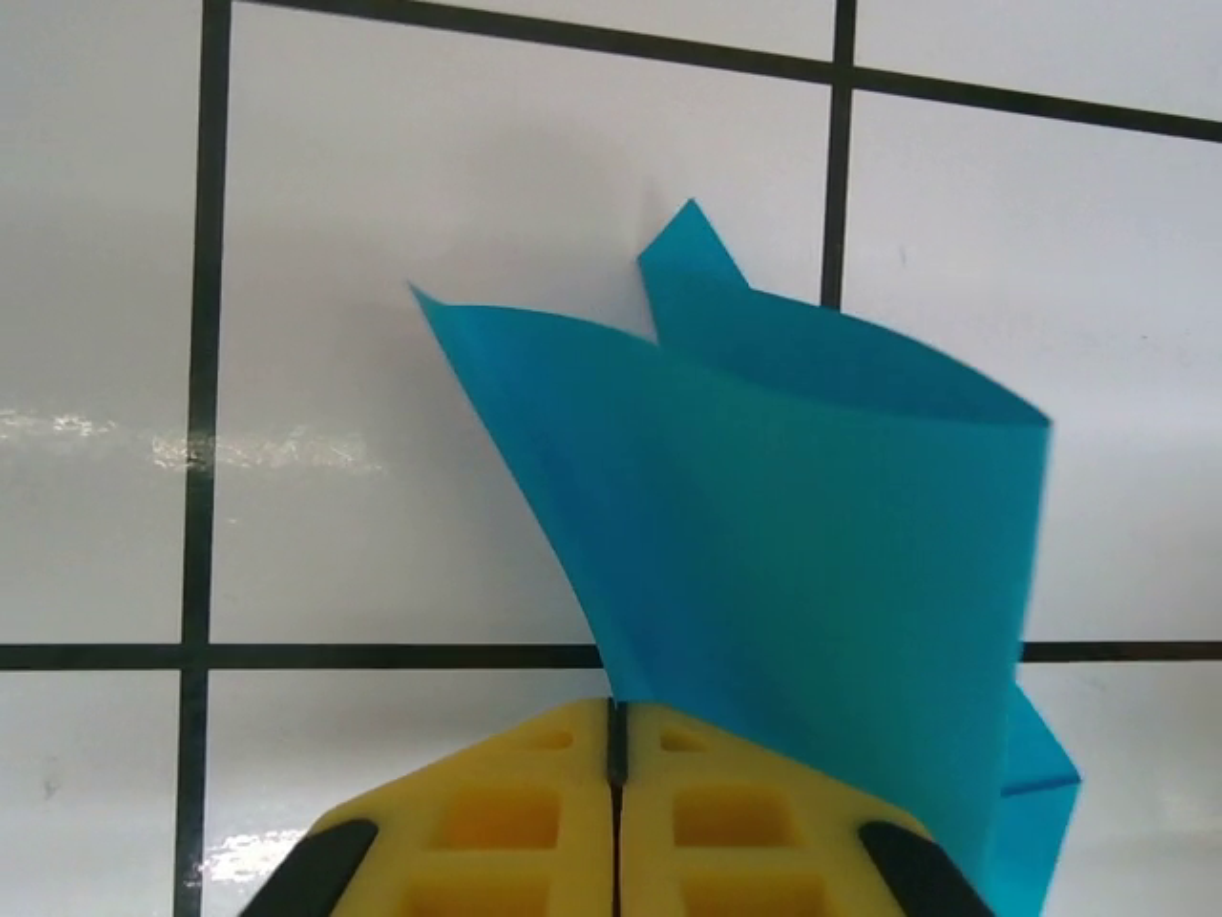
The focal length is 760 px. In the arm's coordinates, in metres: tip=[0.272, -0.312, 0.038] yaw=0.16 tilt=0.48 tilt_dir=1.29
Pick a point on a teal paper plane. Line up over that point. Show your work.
Teal paper plane: pixel (802, 518)
Where the gripper would land: (575, 665)
Error right in the image ~ 0.039 m
Error up in the image ~ 0.023 m
Image right, in the arm's axes = (cos(yaw), sin(yaw)) = (cos(0.16), sin(0.16)) = (0.987, 0.159)
Image up, in the arm's axes = (-sin(yaw), cos(yaw)) = (-0.159, 0.987)
Move = error right * image right + error up * image up = 0.039 * (0.987, 0.159) + 0.023 * (-0.159, 0.987) = (0.035, 0.029) m
Goal = tip + move = (0.272, -0.312) + (0.035, 0.029) = (0.307, -0.283) m
Length of the move = sqrt(0.035**2 + 0.029**2) = 0.045 m
Lined up already (within 0.02 m)? 0.045 >= 0.02, so no
